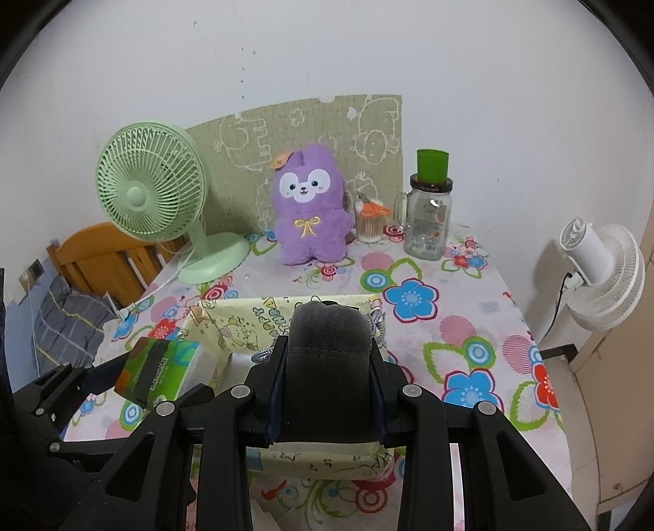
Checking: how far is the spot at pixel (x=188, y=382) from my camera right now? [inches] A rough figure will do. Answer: 5 inches
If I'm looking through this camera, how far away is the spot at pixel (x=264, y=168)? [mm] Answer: 482 millimetres
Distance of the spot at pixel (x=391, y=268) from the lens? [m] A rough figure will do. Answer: 0.41 metres
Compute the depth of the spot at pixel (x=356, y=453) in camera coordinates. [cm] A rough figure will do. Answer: 13 centimetres
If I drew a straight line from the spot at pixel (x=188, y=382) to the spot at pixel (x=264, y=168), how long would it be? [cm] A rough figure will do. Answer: 47 centimetres
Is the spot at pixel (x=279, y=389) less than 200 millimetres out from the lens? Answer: yes
